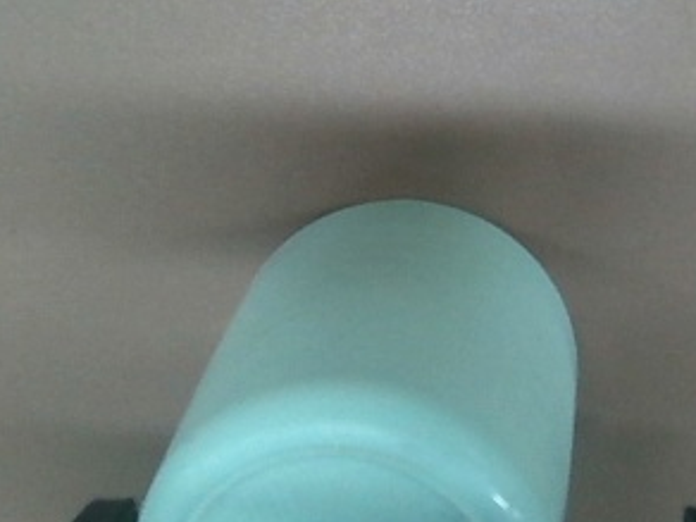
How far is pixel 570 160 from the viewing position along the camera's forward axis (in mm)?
185

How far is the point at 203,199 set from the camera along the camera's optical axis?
19.9cm

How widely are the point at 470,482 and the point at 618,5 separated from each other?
0.348 feet

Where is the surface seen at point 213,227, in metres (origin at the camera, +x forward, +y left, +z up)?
(0.201, 0.028, 0.007)

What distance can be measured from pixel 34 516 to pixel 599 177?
147 mm

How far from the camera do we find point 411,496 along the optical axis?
117 mm

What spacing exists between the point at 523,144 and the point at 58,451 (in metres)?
0.124

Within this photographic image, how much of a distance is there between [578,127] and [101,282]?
107 mm

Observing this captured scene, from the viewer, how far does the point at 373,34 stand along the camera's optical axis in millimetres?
185

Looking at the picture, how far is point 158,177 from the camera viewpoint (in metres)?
0.200

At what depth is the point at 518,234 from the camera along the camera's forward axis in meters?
0.191

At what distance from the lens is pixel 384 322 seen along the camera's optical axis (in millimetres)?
141

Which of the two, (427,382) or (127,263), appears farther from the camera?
(127,263)

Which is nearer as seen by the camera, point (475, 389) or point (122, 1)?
point (475, 389)

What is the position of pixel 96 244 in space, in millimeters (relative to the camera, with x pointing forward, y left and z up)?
(205, 53, 4)

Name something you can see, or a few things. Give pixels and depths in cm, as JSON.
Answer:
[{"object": "grey-green cup", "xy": [368, 511], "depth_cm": 11.9}]

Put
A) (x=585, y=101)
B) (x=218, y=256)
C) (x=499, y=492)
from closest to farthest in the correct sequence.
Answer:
(x=499, y=492), (x=585, y=101), (x=218, y=256)

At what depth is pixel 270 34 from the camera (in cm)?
18.9
